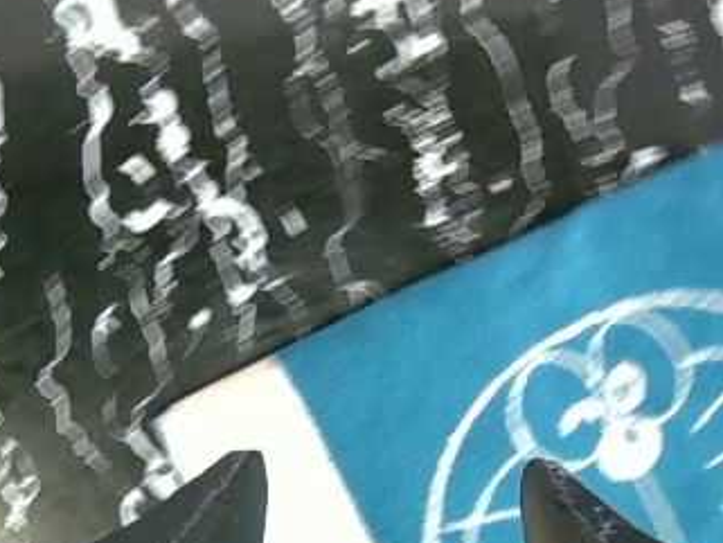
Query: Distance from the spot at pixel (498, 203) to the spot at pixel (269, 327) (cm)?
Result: 12.6 centimeters
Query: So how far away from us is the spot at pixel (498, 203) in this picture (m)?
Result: 0.423 meters
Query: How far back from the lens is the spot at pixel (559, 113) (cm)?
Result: 43.8 centimeters
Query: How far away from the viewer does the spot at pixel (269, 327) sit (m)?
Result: 0.386 meters
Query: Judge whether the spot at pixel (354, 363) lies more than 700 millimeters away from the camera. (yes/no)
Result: no
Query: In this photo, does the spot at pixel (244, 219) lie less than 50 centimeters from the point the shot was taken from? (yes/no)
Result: yes
